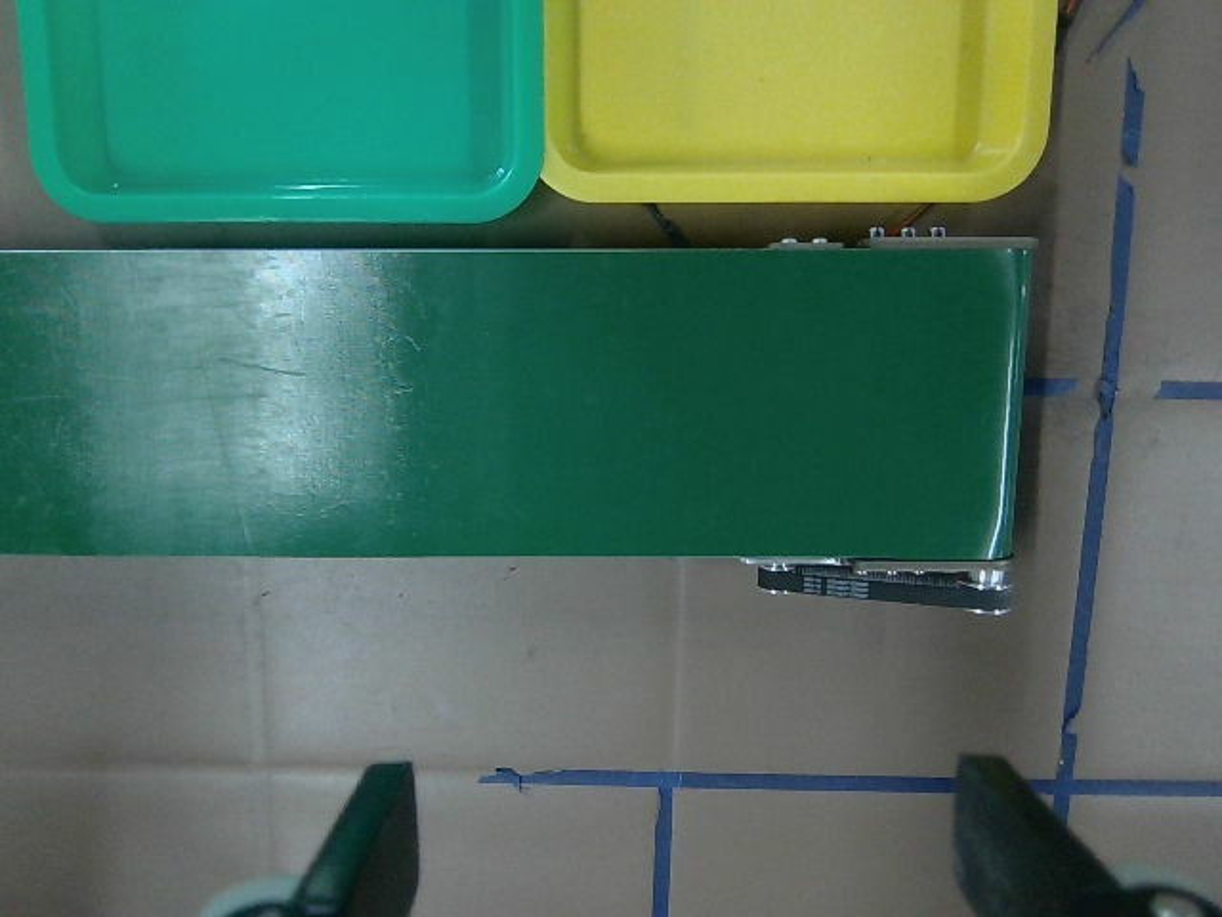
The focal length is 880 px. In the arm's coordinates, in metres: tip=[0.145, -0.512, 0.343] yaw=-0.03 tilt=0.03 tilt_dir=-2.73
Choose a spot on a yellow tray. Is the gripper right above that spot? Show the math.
Yellow tray: at (680, 100)
Where the gripper would land: (654, 519)
Gap right in the image ~ 0.018 m
Gap up in the image ~ 0.214 m
Image right, in the arm's axes = (cos(yaw), sin(yaw)) = (cos(-0.03), sin(-0.03)) = (1.000, -0.030)
Image up, in the arm's axes = (-sin(yaw), cos(yaw)) = (0.030, 1.000)
Move = gap right * image right + gap up * image up = 0.018 * (1.000, -0.030) + 0.214 * (0.030, 1.000) = (0.024, 0.213) m
Goal = tip + move = (0.145, -0.512) + (0.024, 0.213) = (0.169, -0.299) m
Distance to move = sqrt(0.024**2 + 0.213**2) = 0.214 m
Lined up (within 0.02 m)? 0.214 >= 0.02, so no
